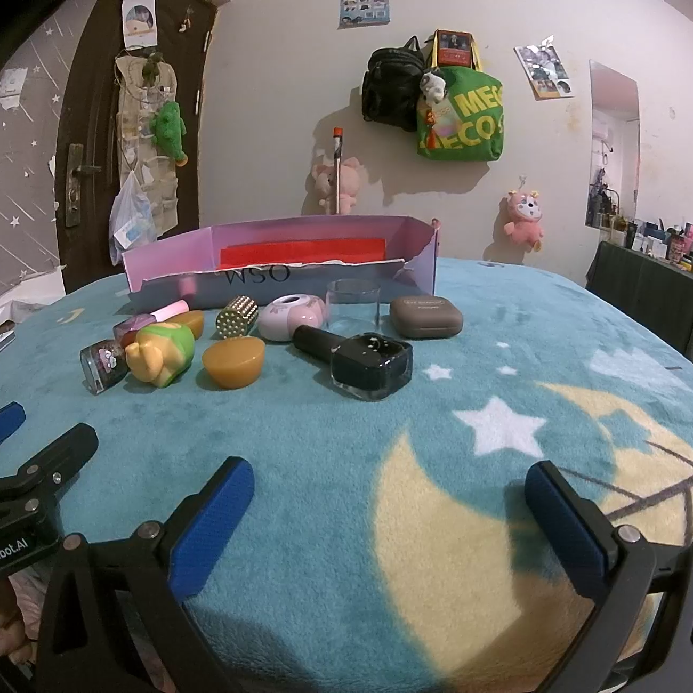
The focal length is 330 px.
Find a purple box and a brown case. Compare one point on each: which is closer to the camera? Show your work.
Purple box: pixel (168, 282), depth ≈ 24.6 cm
Brown case: pixel (417, 316), depth ≈ 21.8 cm
Comparison: 21.8 < 24.6
Closer: brown case
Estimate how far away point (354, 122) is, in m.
1.029
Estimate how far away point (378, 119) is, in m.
0.952
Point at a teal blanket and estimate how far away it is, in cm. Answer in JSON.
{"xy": [387, 556], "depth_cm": 8.7}
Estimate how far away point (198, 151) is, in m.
1.053
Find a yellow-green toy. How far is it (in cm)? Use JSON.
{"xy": [159, 354], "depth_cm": 14.9}
